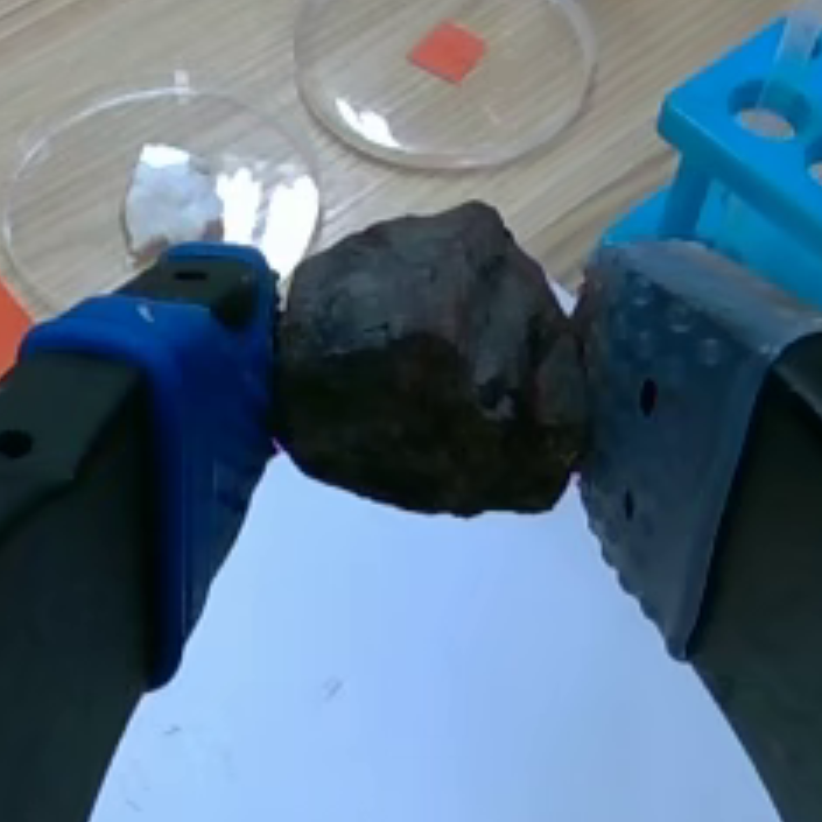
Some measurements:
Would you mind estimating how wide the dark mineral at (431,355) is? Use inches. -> 1.3 inches
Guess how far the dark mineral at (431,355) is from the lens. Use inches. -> 5.1 inches
